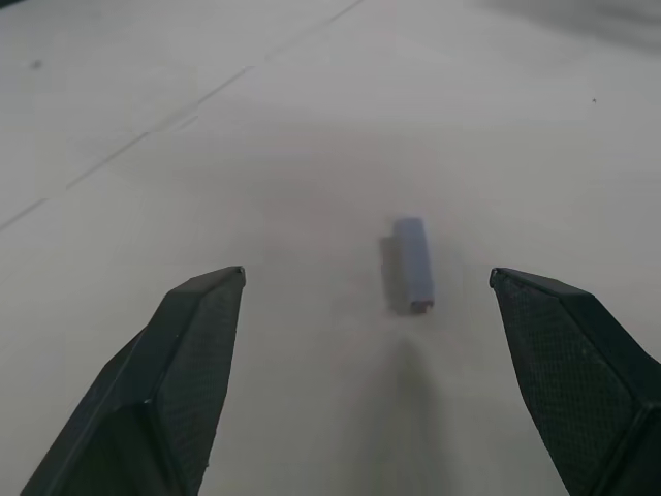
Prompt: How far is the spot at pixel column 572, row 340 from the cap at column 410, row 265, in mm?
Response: ~79 mm

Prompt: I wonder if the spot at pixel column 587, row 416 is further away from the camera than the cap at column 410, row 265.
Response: No

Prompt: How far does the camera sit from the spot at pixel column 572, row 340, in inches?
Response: ~2.7 in

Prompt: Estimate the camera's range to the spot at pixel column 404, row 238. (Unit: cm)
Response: ~15.5 cm

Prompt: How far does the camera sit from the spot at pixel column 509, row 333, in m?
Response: ~0.093 m

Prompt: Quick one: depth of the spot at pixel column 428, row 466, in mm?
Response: ~107 mm

